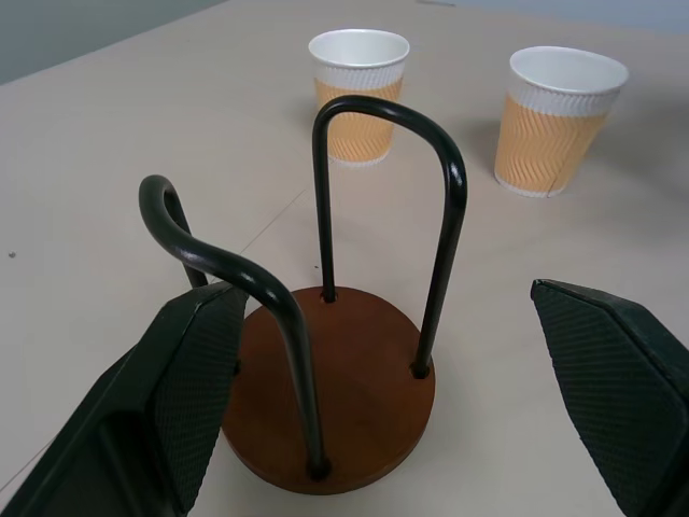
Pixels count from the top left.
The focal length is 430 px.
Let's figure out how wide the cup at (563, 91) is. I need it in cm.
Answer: approx. 6.0 cm
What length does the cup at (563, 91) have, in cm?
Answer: approx. 10.0 cm
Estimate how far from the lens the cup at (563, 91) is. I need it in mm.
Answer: approx. 250 mm
